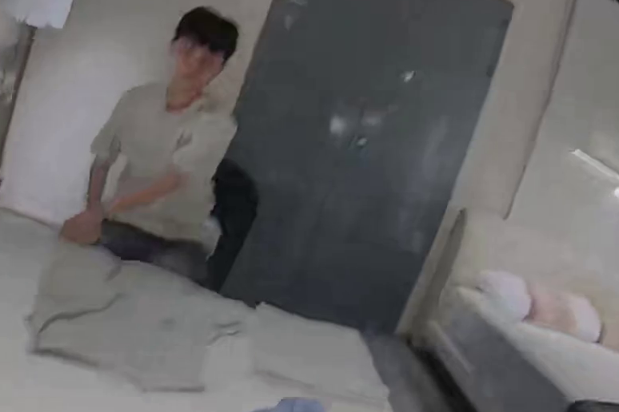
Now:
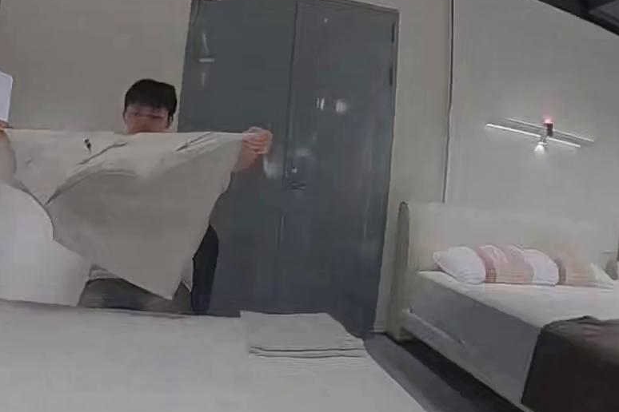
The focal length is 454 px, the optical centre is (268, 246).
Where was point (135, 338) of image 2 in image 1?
[128, 315]
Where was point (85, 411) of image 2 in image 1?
out of view
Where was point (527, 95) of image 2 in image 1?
out of view
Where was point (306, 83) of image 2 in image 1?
[398, 52]
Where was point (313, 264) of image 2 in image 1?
[354, 244]
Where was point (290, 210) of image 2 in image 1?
[345, 182]
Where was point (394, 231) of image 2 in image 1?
[447, 234]
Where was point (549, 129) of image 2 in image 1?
out of view
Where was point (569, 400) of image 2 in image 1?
out of view
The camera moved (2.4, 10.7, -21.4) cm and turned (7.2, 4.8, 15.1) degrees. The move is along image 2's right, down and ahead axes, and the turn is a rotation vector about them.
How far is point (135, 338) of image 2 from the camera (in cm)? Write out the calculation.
In image 1: (128, 315)
Lens distortion: small
Corrected for the turn = (128, 315) rotated by (-7.2, -4.8, -15.1) degrees = (112, 419)
Shift in y = 419 - 338 = 81 px
Pixels from centre = 419 - 246 = 173 px
Depth = (focal length * move down - pixels from centre * move ahead) / shift = (454 * 10.7 - 173 * (-21.4)) / 81 = (4857.8 - (-3702.2)) / 81 = 8560 / 81 = 105.7 cm
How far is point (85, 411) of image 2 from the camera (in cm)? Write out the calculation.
In image 1: out of view, so can't triangulate
Estimated depth: about 67.5 cm
